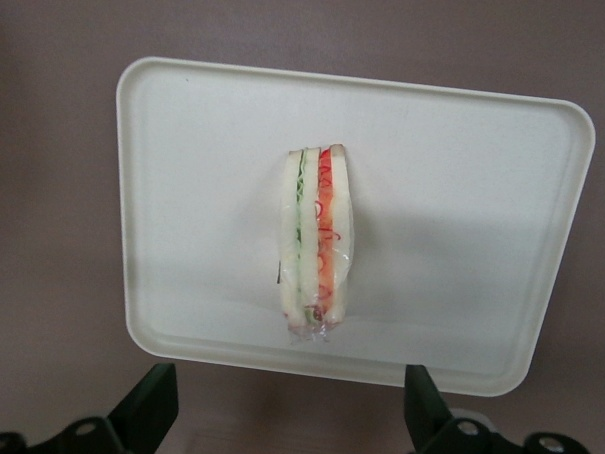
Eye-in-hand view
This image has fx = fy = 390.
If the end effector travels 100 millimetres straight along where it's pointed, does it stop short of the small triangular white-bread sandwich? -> yep
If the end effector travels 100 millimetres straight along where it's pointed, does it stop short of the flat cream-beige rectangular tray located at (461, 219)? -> yep
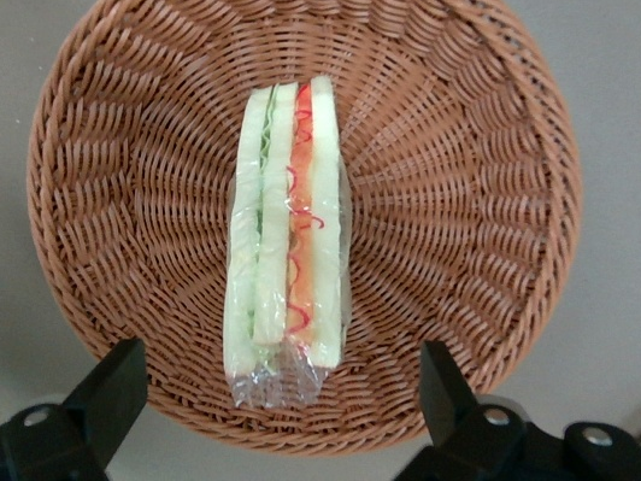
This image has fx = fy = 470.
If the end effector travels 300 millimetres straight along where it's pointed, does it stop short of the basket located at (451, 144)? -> nope
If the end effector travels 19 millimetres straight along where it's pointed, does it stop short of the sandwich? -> yep
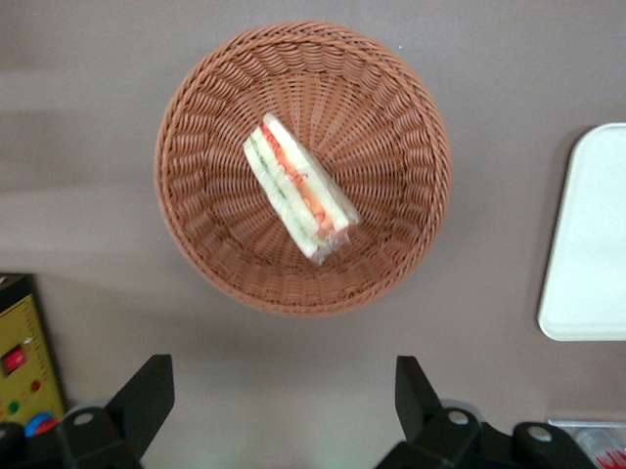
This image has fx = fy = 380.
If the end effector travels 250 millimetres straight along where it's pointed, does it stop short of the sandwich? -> nope
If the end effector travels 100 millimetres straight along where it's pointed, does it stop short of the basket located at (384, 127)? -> yep
